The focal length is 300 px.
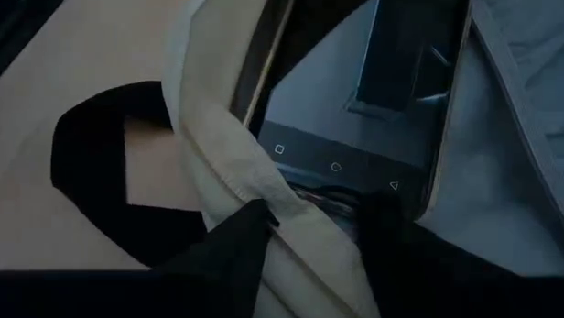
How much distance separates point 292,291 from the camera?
100 millimetres

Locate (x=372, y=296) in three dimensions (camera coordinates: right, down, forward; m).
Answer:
(0.029, 0.044, 0.095)

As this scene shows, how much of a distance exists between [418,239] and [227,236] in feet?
0.153

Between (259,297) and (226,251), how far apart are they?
0.047 m

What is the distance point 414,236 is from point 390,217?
1.5 cm

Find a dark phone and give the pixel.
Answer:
[352,113]

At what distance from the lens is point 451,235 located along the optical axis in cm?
12.0

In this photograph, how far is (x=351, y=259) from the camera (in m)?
0.099

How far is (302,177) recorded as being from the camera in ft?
0.379

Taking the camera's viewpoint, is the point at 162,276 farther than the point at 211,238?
No

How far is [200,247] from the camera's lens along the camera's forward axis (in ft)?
0.220

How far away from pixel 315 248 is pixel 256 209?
0.083 ft

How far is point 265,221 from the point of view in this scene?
0.095 m

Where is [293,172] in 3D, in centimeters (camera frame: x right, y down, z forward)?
(0.4, 0.5, 11.6)

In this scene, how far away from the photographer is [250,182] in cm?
10.9

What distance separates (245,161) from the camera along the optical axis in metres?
0.112

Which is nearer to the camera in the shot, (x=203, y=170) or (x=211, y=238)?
(x=211, y=238)
